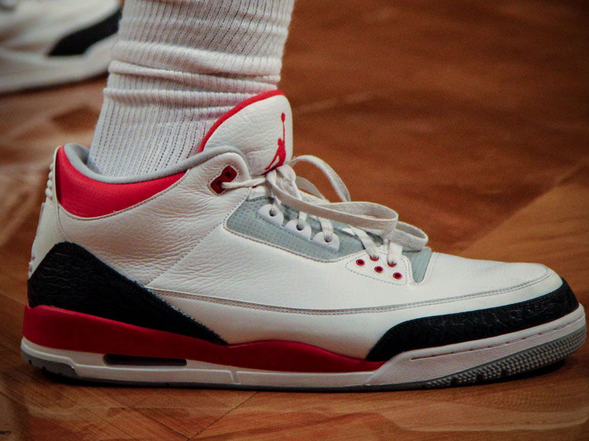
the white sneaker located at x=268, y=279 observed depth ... 27.4 inches
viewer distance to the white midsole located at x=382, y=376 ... 27.6 inches
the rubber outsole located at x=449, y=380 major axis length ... 12.6 inches
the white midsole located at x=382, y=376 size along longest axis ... 12.7 inches
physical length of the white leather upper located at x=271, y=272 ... 11.8 inches
